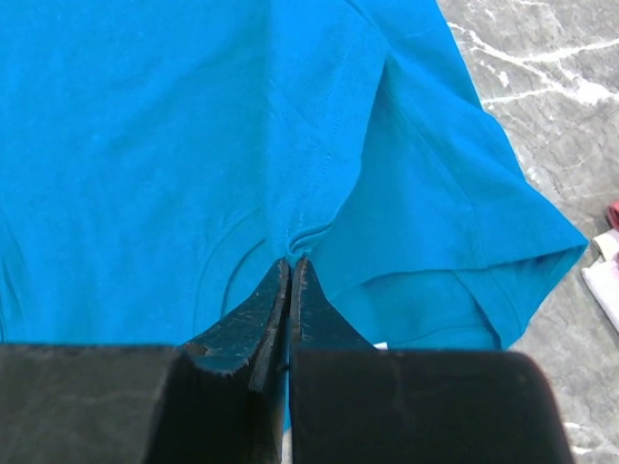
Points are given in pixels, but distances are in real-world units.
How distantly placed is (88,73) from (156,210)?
0.284 feet

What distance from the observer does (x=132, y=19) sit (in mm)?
244

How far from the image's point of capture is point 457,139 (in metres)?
0.231

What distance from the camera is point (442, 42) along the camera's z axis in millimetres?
230

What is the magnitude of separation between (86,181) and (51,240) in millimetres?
40

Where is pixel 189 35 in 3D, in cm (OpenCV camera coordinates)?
(-6.9, -11.2, 24.5)

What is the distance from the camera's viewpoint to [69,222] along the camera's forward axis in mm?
250

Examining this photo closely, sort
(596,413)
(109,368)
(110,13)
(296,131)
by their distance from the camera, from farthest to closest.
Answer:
(596,413)
(110,13)
(296,131)
(109,368)

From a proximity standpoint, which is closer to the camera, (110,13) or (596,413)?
(110,13)

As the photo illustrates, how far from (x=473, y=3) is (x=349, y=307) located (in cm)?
19.1

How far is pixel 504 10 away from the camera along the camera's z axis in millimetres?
252

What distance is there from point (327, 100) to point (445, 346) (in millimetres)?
151

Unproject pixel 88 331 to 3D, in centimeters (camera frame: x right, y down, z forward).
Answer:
(-12.7, 5.7, 25.3)

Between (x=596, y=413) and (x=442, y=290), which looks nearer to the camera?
(x=442, y=290)

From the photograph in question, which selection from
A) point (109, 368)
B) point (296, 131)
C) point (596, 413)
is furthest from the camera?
point (596, 413)

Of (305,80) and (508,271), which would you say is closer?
(305,80)

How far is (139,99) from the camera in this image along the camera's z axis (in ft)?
0.806

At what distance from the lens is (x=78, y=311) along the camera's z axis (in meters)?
0.252

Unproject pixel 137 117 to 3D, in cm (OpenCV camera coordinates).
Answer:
(-9.8, -6.5, 24.6)

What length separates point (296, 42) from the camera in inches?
8.61

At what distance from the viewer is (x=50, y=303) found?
0.250m

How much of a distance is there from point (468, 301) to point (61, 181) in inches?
9.46

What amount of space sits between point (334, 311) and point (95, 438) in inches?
2.83
